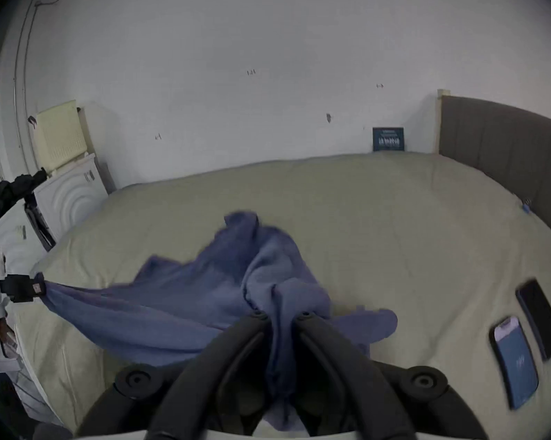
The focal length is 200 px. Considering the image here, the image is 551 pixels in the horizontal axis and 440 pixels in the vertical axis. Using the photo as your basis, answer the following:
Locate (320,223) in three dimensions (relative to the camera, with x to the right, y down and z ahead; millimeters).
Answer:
(98, 7, 419)

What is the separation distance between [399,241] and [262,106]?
847 millimetres

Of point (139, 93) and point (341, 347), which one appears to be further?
point (139, 93)

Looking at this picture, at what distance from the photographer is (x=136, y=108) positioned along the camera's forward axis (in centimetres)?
88.5

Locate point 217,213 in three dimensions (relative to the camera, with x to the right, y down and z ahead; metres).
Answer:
(-0.166, -0.018, 0.544)

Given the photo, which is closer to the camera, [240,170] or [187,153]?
[240,170]

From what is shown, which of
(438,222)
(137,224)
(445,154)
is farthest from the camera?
(445,154)

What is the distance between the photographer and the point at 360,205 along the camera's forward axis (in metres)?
0.452

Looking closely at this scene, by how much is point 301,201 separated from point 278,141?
544mm

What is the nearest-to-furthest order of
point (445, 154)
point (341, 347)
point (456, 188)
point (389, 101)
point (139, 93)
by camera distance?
1. point (341, 347)
2. point (456, 188)
3. point (445, 154)
4. point (389, 101)
5. point (139, 93)

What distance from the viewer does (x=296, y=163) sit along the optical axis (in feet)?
2.756

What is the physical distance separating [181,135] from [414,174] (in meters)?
1.132

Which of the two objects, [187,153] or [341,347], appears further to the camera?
[187,153]

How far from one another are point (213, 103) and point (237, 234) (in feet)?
2.843

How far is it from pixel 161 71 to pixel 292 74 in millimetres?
724

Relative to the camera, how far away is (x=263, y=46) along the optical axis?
682mm

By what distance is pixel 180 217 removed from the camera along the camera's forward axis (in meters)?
0.571

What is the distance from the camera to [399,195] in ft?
1.492

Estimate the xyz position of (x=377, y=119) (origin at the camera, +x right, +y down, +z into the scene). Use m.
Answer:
(0.501, -0.497, 0.802)

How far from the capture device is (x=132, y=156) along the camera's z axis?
1.069 metres

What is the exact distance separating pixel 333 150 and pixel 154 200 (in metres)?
0.883

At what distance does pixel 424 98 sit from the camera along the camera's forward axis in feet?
2.245

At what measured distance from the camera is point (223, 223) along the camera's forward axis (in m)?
0.490
